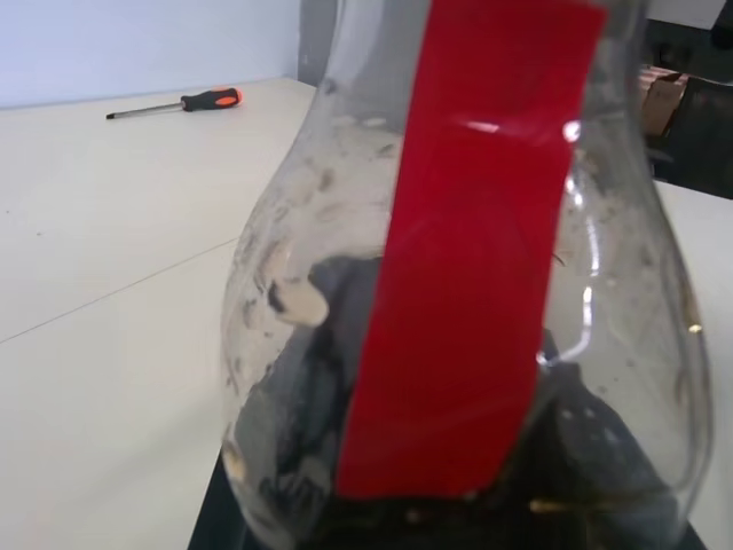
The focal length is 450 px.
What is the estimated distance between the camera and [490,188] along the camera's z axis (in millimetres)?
67

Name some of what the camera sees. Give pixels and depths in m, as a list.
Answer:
- bottle (469, 298): 0.065 m

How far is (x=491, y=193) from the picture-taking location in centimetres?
6.7

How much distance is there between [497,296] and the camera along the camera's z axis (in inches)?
2.56

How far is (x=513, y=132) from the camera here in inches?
2.67

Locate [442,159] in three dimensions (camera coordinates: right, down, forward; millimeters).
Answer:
(11, -18, 69)

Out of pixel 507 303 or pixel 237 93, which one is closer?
pixel 507 303

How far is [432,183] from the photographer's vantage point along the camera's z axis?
0.07 m

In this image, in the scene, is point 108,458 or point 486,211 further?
point 108,458

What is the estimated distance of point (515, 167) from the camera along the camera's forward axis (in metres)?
0.07

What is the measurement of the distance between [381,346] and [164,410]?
18.3 cm

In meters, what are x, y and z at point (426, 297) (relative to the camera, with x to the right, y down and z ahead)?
(0.008, 0.003, 0.066)

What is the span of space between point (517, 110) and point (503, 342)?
1.35 inches

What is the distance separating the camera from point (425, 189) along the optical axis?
6.9 cm

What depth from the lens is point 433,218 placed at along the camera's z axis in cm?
6.8

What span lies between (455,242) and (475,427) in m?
0.03

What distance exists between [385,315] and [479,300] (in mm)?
14
